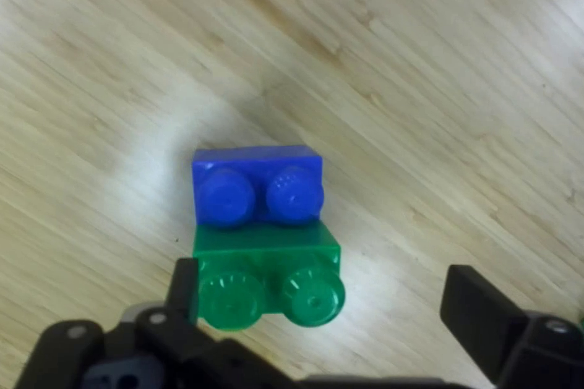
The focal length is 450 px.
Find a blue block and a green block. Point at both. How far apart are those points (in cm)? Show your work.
Blue block: pixel (257, 183), depth ≈ 20.2 cm
Green block: pixel (268, 264), depth ≈ 18.3 cm
Gap in the image plane ≈ 3.4 cm
Depth gap = 20.2 − 18.3 = 1.9 cm
Distance = √(gap in the image plane² + depth gap²) = √(3.4² + 1.9²) = 3.9 cm
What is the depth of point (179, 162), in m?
0.247
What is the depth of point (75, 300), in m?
0.273
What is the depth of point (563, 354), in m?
0.099
